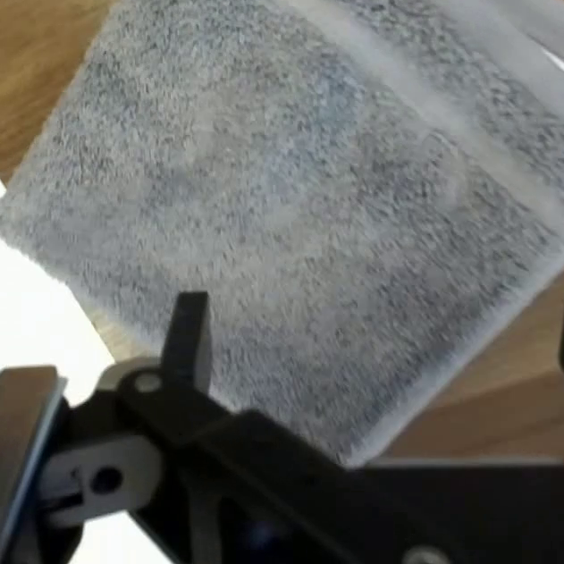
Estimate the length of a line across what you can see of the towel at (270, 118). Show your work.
True span ≈ 19.2 cm
Opposite edges: (112, 12), (533, 296)
Span in the image = √((533 − 112)² + (296 − 12)²) = 508 px
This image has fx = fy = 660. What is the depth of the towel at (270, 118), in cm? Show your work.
Distance from the camera = focal length × true span / span in the image = 660 × 19.2 / 508 = 24.9 cm
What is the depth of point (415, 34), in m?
0.227
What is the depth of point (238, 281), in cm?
26.8
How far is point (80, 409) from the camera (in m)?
0.114
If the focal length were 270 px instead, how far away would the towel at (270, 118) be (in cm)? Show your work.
Distance from the camera = focal length × true span / span in the image = 270 × 19.2 / 508 = 10.2 cm
